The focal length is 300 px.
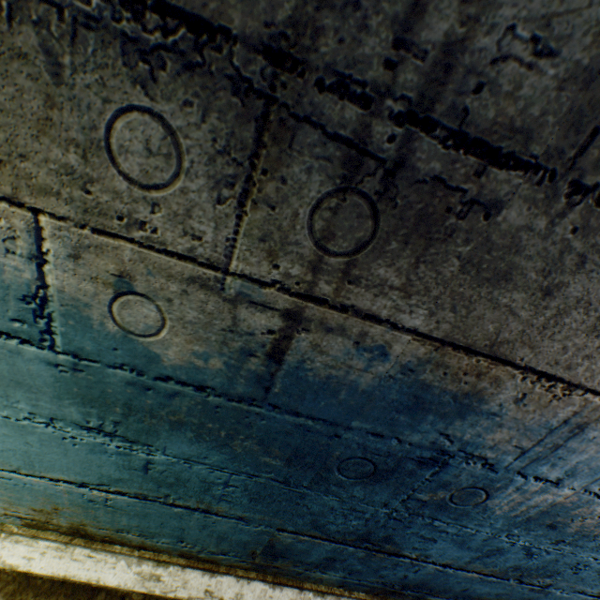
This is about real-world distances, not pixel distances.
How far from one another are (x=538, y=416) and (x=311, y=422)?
549 millimetres

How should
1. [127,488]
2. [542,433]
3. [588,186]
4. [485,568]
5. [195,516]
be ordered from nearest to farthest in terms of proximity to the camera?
[588,186] → [542,433] → [127,488] → [195,516] → [485,568]

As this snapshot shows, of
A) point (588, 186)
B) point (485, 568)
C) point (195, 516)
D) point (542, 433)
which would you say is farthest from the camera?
point (485, 568)

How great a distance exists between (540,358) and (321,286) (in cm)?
49

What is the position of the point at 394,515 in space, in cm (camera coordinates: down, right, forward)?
(73, 32, 101)

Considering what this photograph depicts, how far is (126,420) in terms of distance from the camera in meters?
0.81

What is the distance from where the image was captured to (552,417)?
72cm

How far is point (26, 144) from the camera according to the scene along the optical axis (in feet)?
1.52

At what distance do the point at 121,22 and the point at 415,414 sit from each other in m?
0.90

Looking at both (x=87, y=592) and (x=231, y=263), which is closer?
(x=231, y=263)

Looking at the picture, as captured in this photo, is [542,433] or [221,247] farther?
[542,433]

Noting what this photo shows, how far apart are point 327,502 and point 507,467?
0.55 meters

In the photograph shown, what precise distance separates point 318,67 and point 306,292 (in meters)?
0.34

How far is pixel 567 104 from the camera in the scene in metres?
0.40

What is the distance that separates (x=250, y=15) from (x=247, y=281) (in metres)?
0.38

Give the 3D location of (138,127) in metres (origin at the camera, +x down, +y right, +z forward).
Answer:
(-0.26, -0.24, 0.44)

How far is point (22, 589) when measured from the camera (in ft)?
3.92

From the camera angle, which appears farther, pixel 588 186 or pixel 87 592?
pixel 87 592

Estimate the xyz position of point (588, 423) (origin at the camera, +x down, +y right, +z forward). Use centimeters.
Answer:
(30, 70, 73)

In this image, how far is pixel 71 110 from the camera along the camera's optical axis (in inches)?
17.2

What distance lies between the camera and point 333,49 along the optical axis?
39cm

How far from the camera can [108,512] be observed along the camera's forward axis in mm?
1108

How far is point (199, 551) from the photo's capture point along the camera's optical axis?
1.26 m
